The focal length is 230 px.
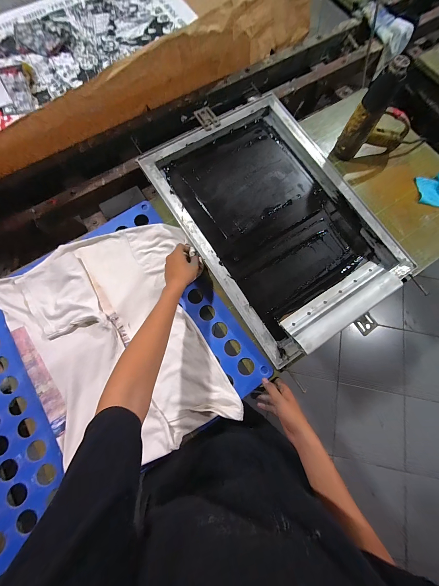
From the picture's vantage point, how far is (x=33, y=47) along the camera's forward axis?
782 millimetres

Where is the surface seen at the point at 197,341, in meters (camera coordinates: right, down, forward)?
(-0.055, 0.118, 0.571)

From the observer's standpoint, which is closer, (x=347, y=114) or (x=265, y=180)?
(x=265, y=180)

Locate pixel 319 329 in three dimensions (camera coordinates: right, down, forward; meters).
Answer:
(0.228, 0.084, 0.535)

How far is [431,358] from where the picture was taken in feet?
4.603

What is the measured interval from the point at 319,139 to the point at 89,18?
3.039 feet

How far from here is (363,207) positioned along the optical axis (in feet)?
2.099

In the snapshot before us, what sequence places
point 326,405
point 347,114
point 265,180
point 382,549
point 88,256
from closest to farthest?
1. point 382,549
2. point 88,256
3. point 265,180
4. point 347,114
5. point 326,405

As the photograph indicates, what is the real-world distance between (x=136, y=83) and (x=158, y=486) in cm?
91.1

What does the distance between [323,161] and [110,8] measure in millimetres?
968

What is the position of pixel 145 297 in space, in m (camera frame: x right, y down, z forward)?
(-0.190, 0.013, 0.602)

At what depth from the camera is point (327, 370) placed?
1412 mm

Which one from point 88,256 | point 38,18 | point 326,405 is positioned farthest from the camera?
point 326,405

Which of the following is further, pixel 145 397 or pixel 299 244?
pixel 299 244

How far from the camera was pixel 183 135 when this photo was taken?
65.6 centimetres

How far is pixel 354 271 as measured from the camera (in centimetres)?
59.9

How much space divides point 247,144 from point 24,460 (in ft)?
3.146

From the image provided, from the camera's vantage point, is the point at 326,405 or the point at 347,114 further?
the point at 326,405

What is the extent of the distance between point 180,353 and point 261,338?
0.198 metres

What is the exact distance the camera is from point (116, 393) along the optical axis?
326mm

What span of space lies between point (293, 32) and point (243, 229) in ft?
2.532

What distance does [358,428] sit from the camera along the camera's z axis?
51.78 inches

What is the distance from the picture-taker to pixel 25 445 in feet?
1.682
